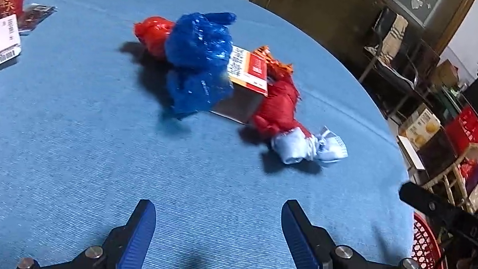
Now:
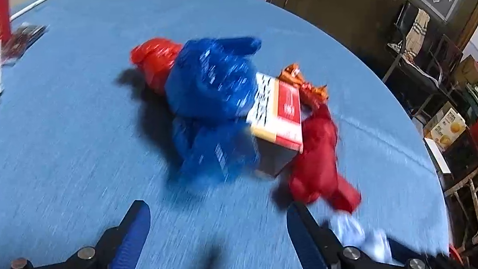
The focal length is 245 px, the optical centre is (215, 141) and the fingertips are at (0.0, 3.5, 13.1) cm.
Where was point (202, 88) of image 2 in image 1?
[192, 44]
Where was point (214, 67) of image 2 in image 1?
[201, 31]
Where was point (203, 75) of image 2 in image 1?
[193, 35]
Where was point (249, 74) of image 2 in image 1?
[227, 37]
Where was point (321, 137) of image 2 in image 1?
[281, 91]
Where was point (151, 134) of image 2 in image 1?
[148, 86]
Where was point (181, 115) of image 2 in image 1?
[174, 66]
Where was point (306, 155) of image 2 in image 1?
[269, 102]
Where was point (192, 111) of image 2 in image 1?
[184, 61]
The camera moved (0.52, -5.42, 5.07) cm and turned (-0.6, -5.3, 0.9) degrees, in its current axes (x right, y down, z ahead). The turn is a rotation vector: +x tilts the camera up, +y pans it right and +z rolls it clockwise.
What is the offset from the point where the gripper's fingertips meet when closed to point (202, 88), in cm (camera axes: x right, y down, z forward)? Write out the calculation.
Same point in image 1: (192, 44)
Lens distortion: too large to triangulate
Depth ≈ 15.8 cm
Right of the camera = (x - centre x) · depth / focal length = (202 - 215) · 15.8 / 245 = -0.8 cm
Down from the camera = (y - centre y) · depth / focal length = (88 - 141) · 15.8 / 245 = -3.4 cm
From the fingertips = (right, down, depth) - fingertips = (-0.8, -3.4, 15.8) - (0.0, 3.5, 13.1) = (-0.8, -6.9, 2.7) cm
Would closing now pinch that exact spot? no
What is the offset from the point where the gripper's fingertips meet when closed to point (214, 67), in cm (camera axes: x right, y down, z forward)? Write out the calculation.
Same point in image 1: (201, 31)
Lens distortion: too large to triangulate
Depth ≈ 15.4 cm
Right of the camera ≈ -0.1 cm
Down from the camera ≈ -4.8 cm
From the fingertips = (right, down, depth) - fingertips = (-0.1, -4.8, 15.4) - (0.0, 3.5, 13.1) = (-0.1, -8.3, 2.3) cm
Would closing now pinch that exact spot? no
